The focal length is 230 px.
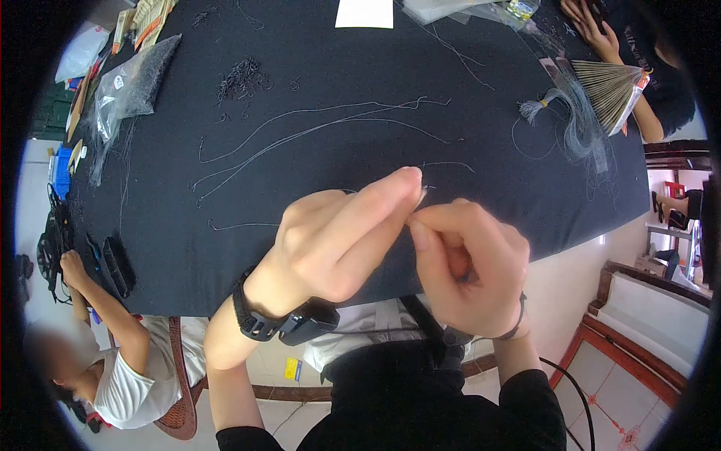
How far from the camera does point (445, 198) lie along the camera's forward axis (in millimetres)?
221

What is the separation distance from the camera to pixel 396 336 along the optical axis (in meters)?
0.390

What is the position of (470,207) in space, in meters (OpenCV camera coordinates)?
(0.047, -0.011, 0.097)

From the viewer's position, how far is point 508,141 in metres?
0.214

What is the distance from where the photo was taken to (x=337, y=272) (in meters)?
0.102

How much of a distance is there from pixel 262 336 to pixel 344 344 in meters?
0.272

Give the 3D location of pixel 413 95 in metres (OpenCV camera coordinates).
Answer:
(0.049, -0.144, 0.208)

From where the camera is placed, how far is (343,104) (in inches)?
8.11

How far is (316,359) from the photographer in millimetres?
417

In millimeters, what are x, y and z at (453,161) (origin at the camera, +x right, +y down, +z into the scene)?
(88, -73, 217)

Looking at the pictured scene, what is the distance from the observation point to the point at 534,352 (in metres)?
0.219

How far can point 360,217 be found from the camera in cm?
9.6

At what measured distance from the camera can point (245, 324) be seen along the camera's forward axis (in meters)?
0.158
